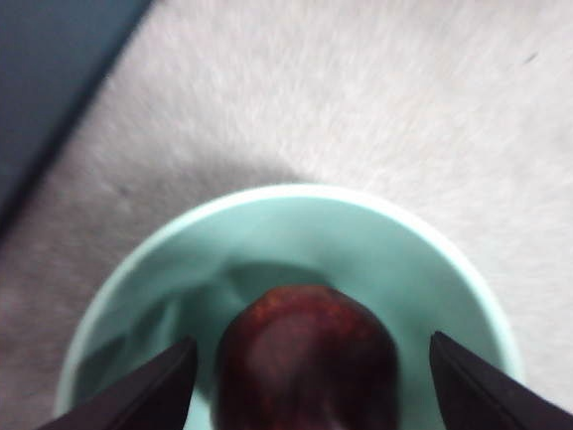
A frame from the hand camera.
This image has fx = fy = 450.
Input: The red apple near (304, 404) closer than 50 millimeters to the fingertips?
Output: Yep.
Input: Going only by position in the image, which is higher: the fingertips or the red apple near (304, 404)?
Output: The fingertips.
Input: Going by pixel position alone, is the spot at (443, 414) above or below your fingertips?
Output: Below.
